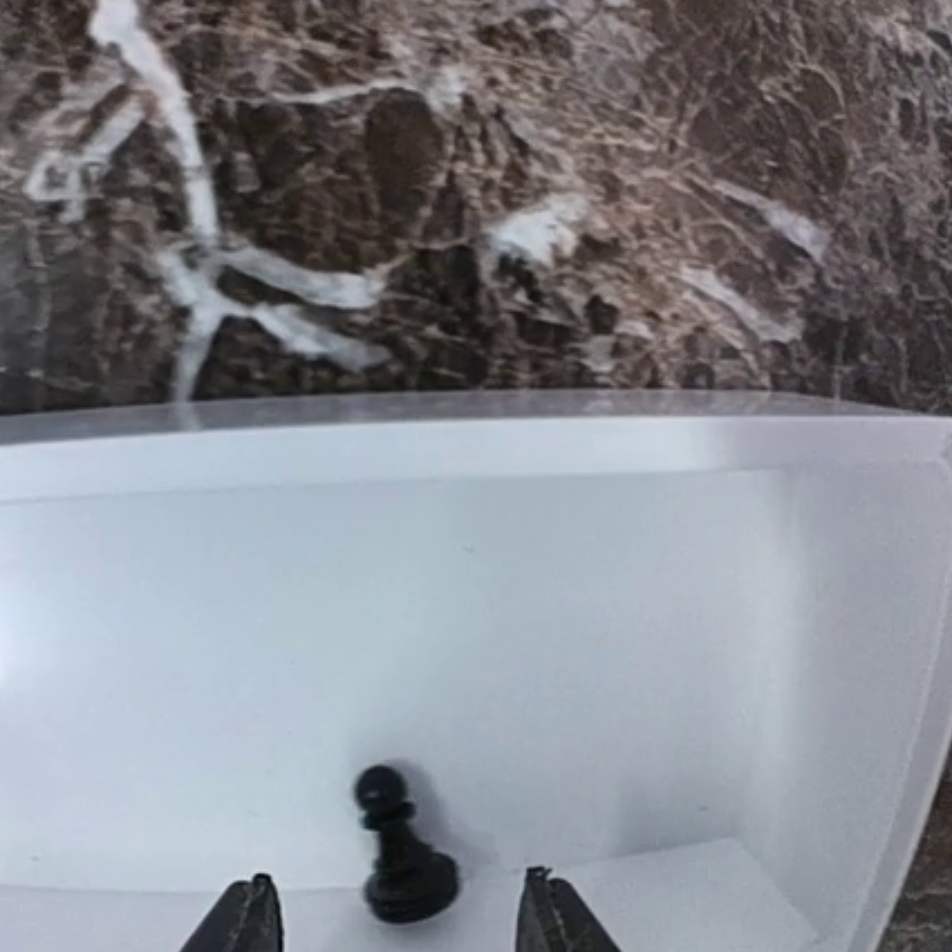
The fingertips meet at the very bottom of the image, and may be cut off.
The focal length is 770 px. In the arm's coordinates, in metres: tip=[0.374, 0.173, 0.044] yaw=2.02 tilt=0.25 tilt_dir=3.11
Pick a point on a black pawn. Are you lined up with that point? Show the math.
Black pawn: at (404, 850)
Going straight down, the gripper lands at: (383, 831)
Gap right in the picture: about 0.004 m
Gap up in the picture: about -0.003 m
Picture right, in the arm's axes = (cos(yaw), sin(yaw)) = (cos(2.02), sin(2.02)) = (-0.434, 0.901)
Picture up, in the arm's axes = (-sin(yaw), cos(yaw)) = (-0.901, -0.434)
Move = gap right * picture right + gap up * picture up = 0.004 * (-0.434, 0.901) + (-0.003) * (-0.901, -0.434) = (0.001, 0.005) m
Goal = tip + move = (0.374, 0.173) + (0.001, 0.005) = (0.375, 0.178) m
Length of the move = sqrt(0.001^2 + 0.005^2) = 0.005 m
Lined up (within 0.02 m)? 0.005 < 0.02, so yes
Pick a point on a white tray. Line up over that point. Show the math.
White tray: at (868, 659)
Going straight down, the gripper lands at: (383, 831)
Gap right in the picture: about 0.068 m
Gap up in the picture: about 0.032 m
Picture right, in the arm's axes = (cos(yaw), sin(yaw)) = (cos(2.02), sin(2.02)) = (-0.434, 0.901)
Picture up, in the arm's axes = (-sin(yaw), cos(yaw)) = (-0.901, -0.434)
Move = gap right * picture right + gap up * picture up = 0.068 * (-0.434, 0.901) + 0.032 * (-0.901, -0.434) = (-0.058, 0.047) m
Goal = tip + move = (0.374, 0.173) + (-0.058, 0.047) = (0.316, 0.220) m
Length of the move = sqrt((-0.058)^2 + 0.047^2) = 0.075 m
Lined up before the move (within 0.02 m)? 0.075 >= 0.02, so no
